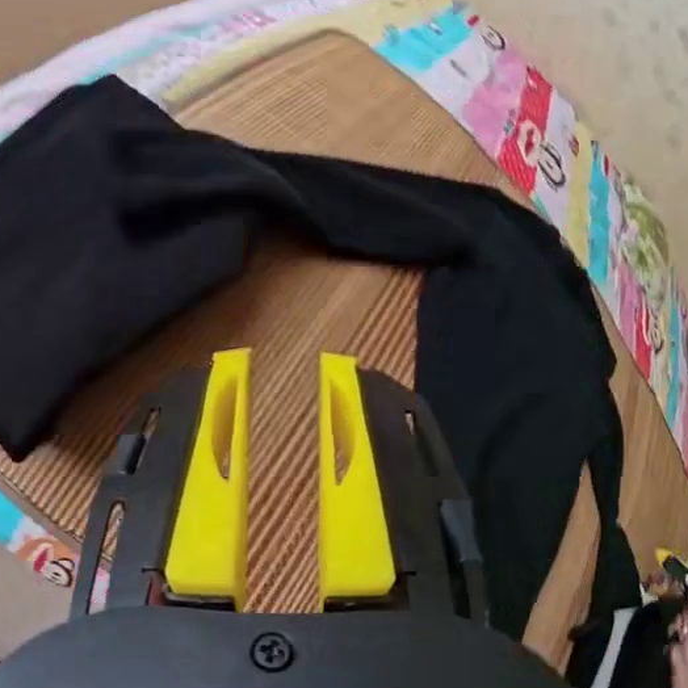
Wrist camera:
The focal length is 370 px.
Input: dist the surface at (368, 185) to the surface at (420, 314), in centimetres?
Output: around 17.5 centimetres
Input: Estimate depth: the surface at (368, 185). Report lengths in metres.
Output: around 0.442 metres
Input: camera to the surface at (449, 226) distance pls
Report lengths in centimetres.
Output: around 49.7 centimetres
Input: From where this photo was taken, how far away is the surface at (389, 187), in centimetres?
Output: around 46.5 centimetres
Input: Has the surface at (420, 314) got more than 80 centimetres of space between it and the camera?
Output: no
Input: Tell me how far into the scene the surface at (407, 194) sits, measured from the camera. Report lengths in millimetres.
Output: around 477 millimetres
